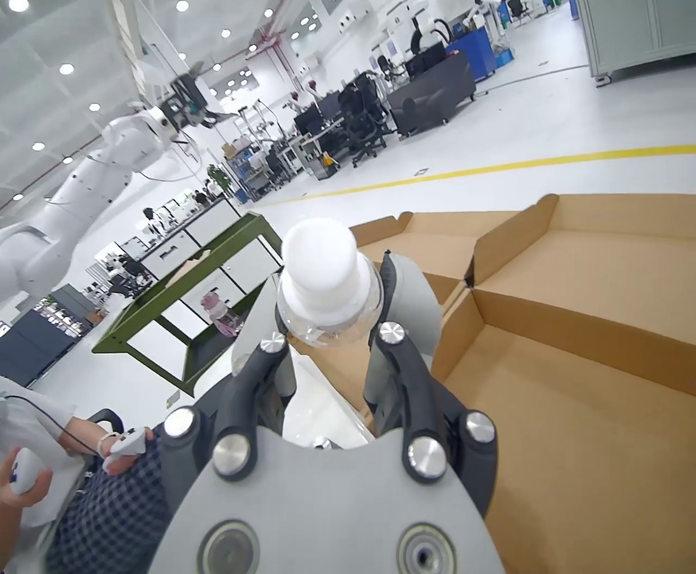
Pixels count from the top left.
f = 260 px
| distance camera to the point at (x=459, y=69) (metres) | 3.44 |
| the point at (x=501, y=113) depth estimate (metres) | 2.63 |
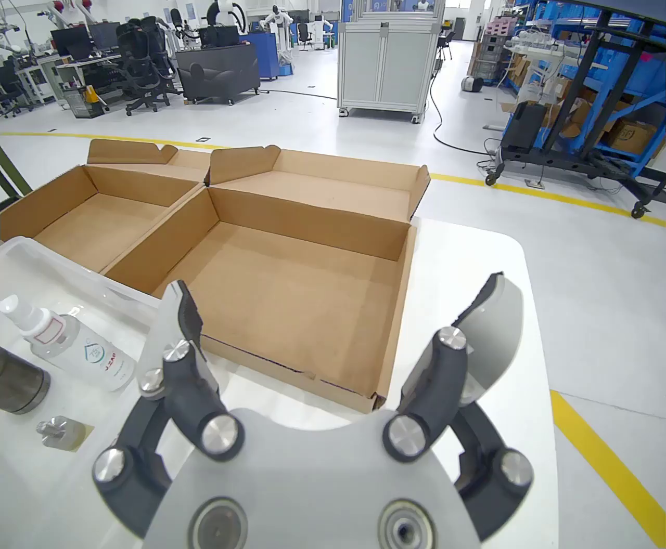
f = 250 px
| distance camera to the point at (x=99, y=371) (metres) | 0.23 |
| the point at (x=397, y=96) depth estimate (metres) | 2.49 |
